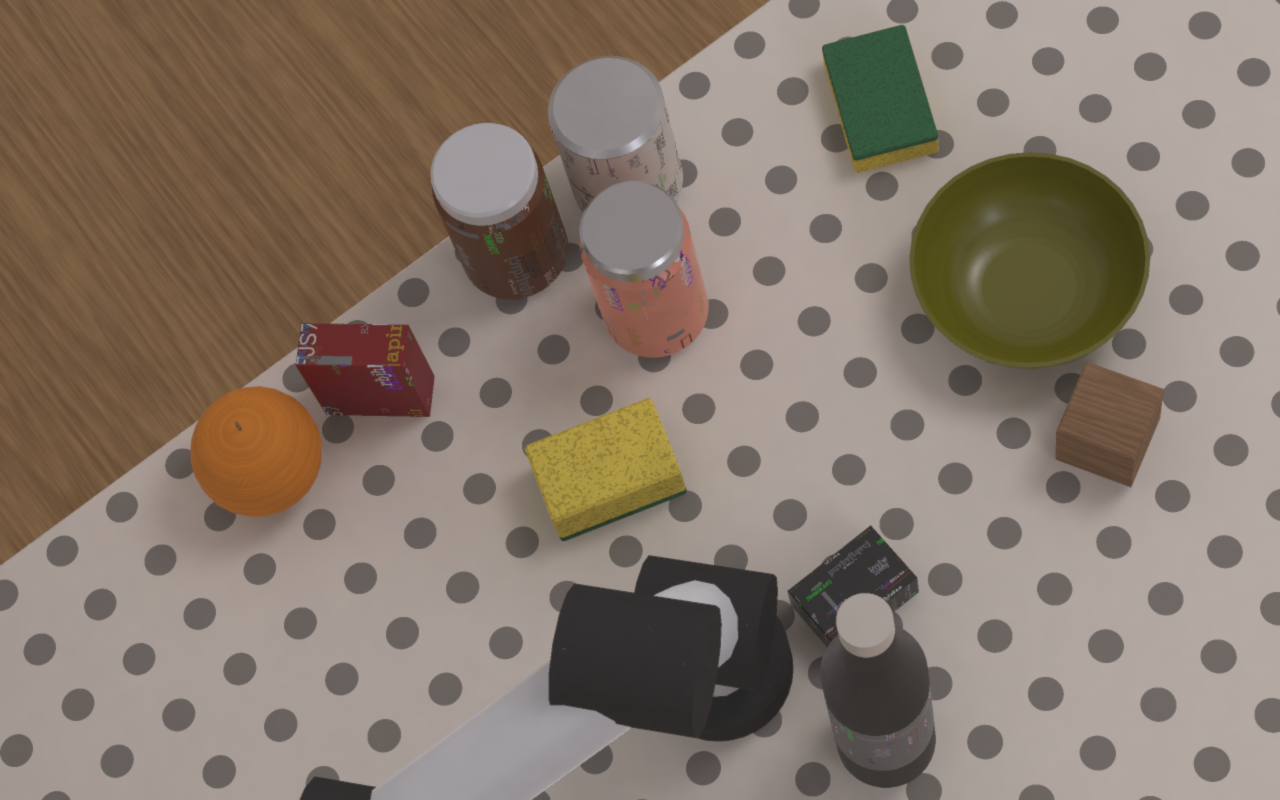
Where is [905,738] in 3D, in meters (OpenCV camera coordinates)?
(0.151, 0.192, 1.526)

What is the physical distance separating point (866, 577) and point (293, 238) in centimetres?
133.1

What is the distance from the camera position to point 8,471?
277.3 cm

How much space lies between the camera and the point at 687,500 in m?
1.700

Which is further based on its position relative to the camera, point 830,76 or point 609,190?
point 830,76

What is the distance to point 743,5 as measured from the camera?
287.2 centimetres

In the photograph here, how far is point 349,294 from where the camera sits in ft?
9.187

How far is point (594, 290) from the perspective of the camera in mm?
1682

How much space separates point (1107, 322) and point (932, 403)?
0.395 ft

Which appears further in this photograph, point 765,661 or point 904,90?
point 904,90

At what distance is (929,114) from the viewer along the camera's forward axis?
1.756m

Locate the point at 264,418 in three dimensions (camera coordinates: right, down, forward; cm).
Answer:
(-23.4, 1.2, 167.8)

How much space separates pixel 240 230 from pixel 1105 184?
53.33 inches

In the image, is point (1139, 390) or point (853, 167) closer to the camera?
point (1139, 390)

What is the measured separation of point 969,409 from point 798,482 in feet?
0.386

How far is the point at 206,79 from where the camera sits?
9.597ft

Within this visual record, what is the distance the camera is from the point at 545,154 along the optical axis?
2834 millimetres
